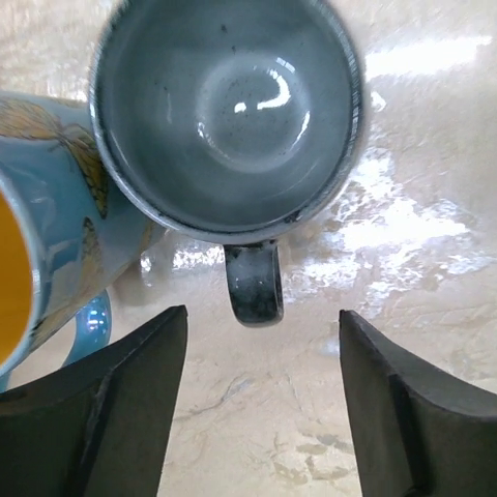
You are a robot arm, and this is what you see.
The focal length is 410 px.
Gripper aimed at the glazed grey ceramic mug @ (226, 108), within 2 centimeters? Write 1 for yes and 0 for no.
0

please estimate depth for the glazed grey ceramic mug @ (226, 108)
Roughly 19.4 centimeters

